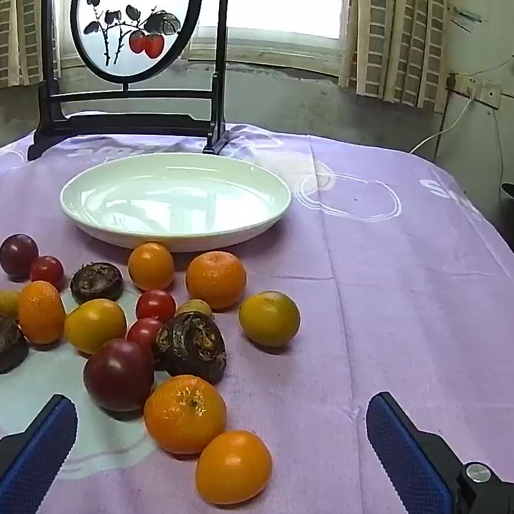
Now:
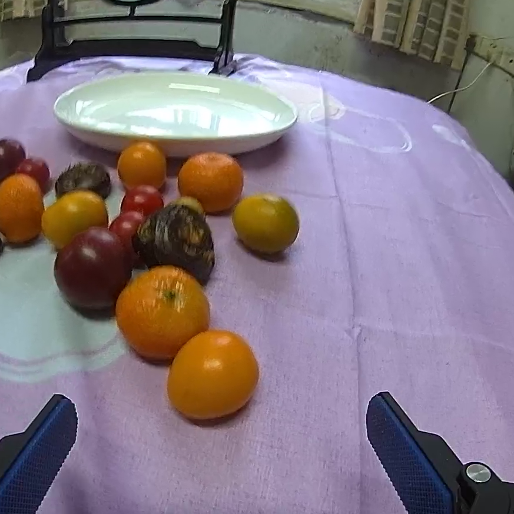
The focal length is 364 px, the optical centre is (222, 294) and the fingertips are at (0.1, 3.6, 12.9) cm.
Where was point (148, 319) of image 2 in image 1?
[174, 425]
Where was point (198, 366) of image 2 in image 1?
[220, 462]
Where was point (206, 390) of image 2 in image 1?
[229, 481]
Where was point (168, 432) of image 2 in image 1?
out of view
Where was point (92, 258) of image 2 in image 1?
[118, 369]
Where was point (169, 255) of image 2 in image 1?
[186, 362]
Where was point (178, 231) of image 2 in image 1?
[193, 339]
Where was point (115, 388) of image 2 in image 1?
[148, 481]
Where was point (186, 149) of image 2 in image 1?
[190, 245]
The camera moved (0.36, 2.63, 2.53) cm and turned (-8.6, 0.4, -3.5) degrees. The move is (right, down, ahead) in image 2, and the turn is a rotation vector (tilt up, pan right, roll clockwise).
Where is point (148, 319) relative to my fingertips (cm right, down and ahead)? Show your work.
In image 1: (174, 425)
Lens distortion: too large to triangulate
Estimated depth: about 15.5 cm
Right of the camera = (x - centre x) * depth / focal length = (148 - 222) * 15.5 / 364 = -3.2 cm
Down from the camera = (y - centre y) * depth / focal length = (319 - 294) * 15.5 / 364 = 1.1 cm
From the fingertips = (right, down, depth) - fingertips = (-3.2, 1.1, 15.5) - (0.1, 3.6, 12.9) = (-3.3, -2.5, 2.6) cm
If I closed now, would that point be between the fingertips? no
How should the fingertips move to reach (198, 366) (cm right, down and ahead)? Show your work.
In image 1: (220, 462)
Lens distortion: too large to triangulate
Estimated depth: about 13.8 cm
Right of the camera = (x - centre x) * depth / focal length = (198 - 222) * 13.8 / 364 = -0.9 cm
Down from the camera = (y - centre y) * depth / focal length = (366 - 294) * 13.8 / 364 = 2.7 cm
From the fingertips = (right, down, depth) - fingertips = (-0.9, 2.7, 13.8) - (0.1, 3.6, 12.9) = (-1.0, -0.9, 0.9) cm
If I closed now, would that point be between the fingertips? maybe
